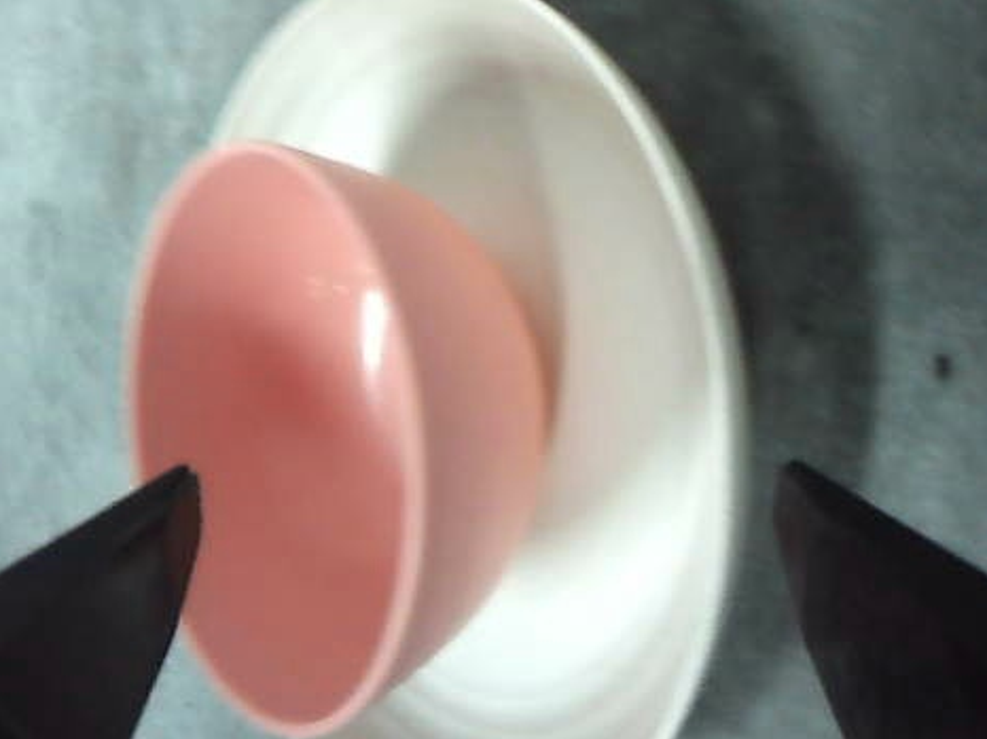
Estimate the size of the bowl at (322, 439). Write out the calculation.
Physical span ≈ 10.0 cm
Opposite edges: (258, 144), (415, 663)
Apparent span = √((415 - 258)² + (663 - 144)²) = 542 px
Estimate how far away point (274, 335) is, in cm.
25.0
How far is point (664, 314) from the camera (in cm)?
18.3
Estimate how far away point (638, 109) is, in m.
0.165
